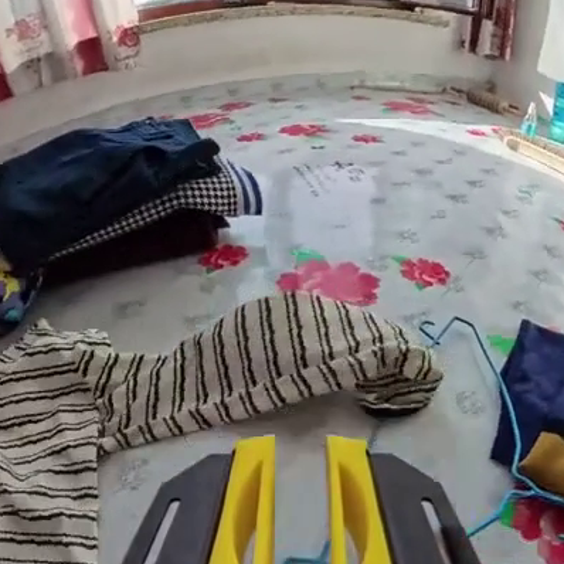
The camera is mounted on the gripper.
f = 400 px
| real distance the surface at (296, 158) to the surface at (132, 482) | 80.1 cm. |
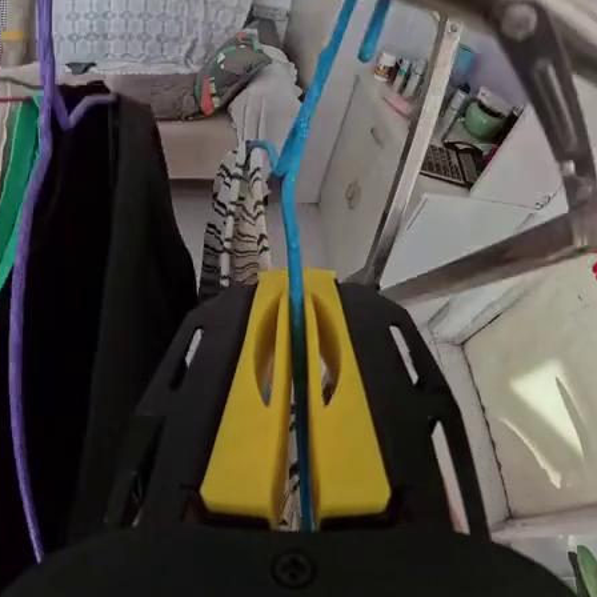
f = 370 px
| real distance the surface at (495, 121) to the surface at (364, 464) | 102.8 cm. |
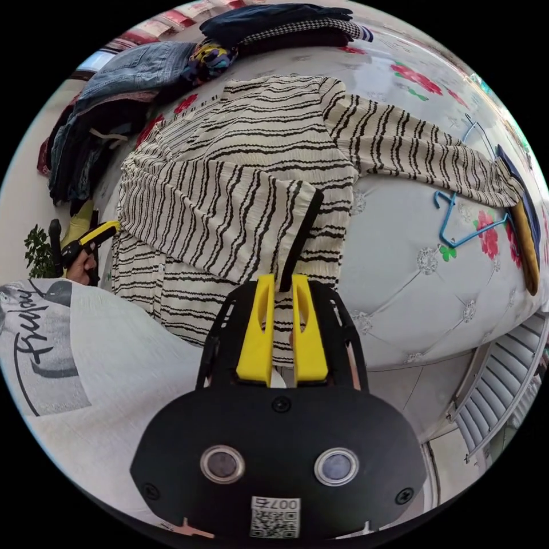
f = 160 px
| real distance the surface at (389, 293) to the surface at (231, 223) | 19.5 cm. |
